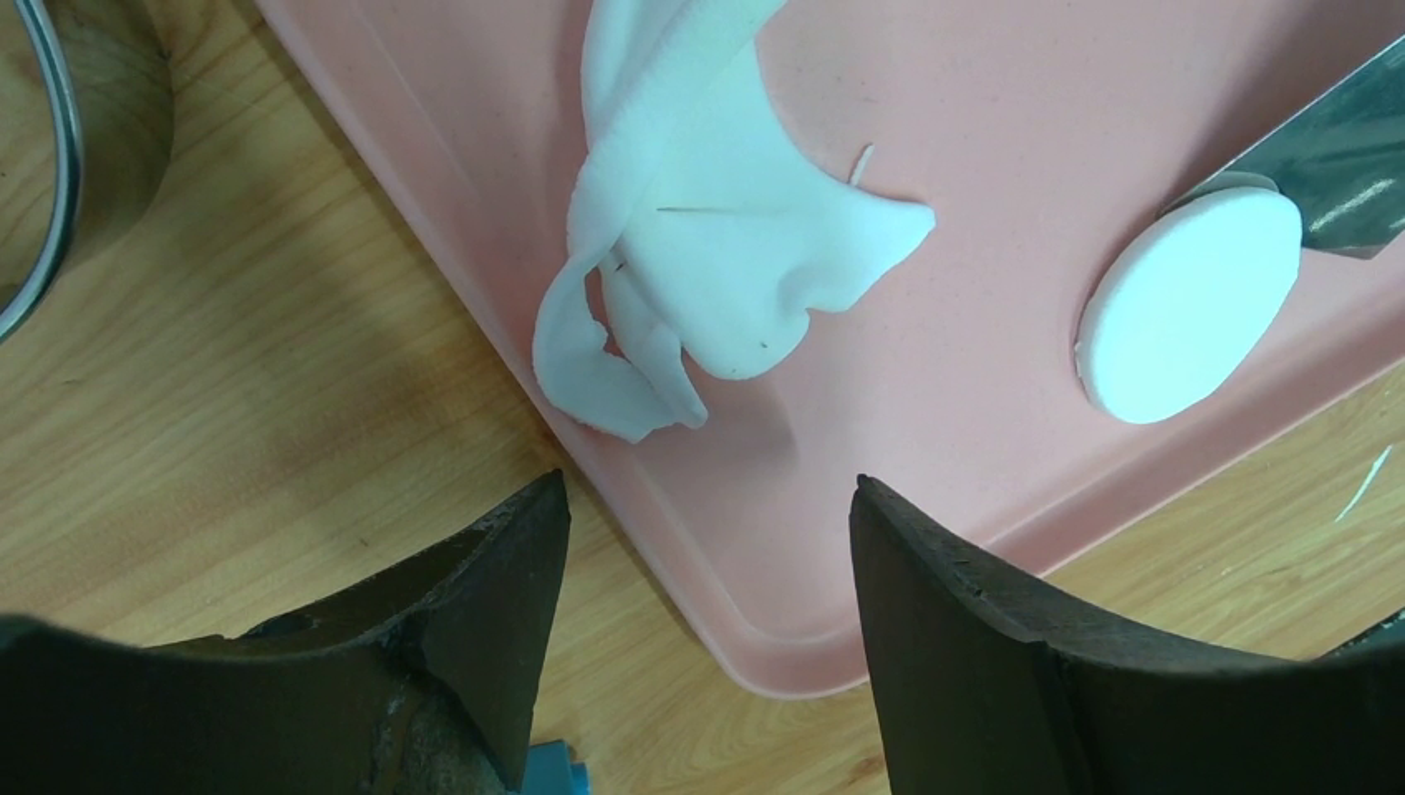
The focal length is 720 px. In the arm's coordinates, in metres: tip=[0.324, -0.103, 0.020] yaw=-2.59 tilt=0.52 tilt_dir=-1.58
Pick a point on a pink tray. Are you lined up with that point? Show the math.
Pink tray: pixel (1046, 111)
Spot straight below the gripper: (695, 464)
Error right in the image ≈ 0.073 m
Error up in the image ≈ 0.073 m
Image right, in the arm's axes = (cos(yaw), sin(yaw)) = (cos(-2.59), sin(-2.59)) = (-0.852, -0.524)
Image up, in the arm's axes = (-sin(yaw), cos(yaw)) = (0.524, -0.852)
Move = error right · image right + error up · image up = 0.073 · (-0.852, -0.524) + 0.073 · (0.524, -0.852) = (-0.024, -0.100) m
Target = tip + move = (0.324, -0.103) + (-0.024, -0.100) = (0.300, -0.203) m
Distance to move = √((-0.024)² + (-0.100)²) = 0.103 m
Lined up (within 0.02 m)? 0.103 ≥ 0.02, so no
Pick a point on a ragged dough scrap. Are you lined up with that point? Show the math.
Ragged dough scrap: pixel (734, 240)
Spot straight below the gripper: (695, 464)
Error right in the image ≈ 0.005 m
Error up in the image ≈ 0.051 m
Image right, in the arm's axes = (cos(yaw), sin(yaw)) = (cos(-2.59), sin(-2.59)) = (-0.852, -0.524)
Image up, in the arm's axes = (-sin(yaw), cos(yaw)) = (0.524, -0.852)
Move = error right · image right + error up · image up = 0.005 · (-0.852, -0.524) + 0.051 · (0.524, -0.852) = (0.022, -0.046) m
Target = tip + move = (0.324, -0.103) + (0.022, -0.046) = (0.346, -0.149) m
Distance to move = √(0.022² + (-0.046)²) = 0.051 m
Lined up (within 0.02 m)? 0.051 ≥ 0.02, so no
